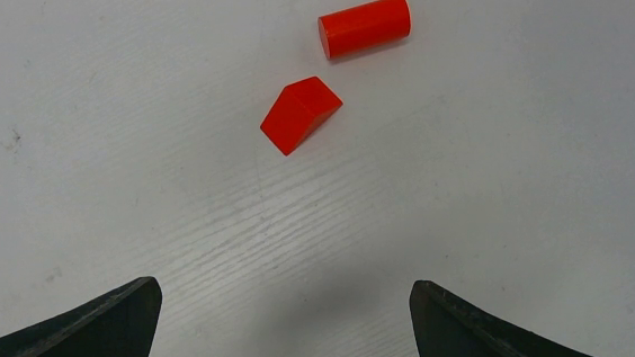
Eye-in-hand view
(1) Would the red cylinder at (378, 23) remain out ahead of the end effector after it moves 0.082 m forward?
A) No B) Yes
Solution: B)
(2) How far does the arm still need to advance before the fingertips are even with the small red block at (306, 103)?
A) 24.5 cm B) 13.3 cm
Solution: B)
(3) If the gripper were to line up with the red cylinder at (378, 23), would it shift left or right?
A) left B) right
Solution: B)
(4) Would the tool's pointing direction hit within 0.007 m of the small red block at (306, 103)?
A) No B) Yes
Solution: A)
